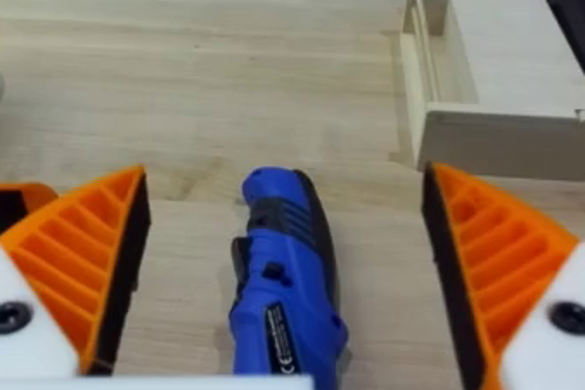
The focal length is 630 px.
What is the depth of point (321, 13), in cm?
60.8
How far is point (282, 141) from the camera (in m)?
0.46
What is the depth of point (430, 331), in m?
0.33
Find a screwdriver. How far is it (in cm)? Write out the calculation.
Location: (286, 283)
Opposite edges: (229, 315), (341, 315)
Size in the image = 341 - 229 = 112 px
Real size: about 5.4 cm
Depth = focal length * real size / size in the image = 630 * 5.4 / 112 = 30.4 cm
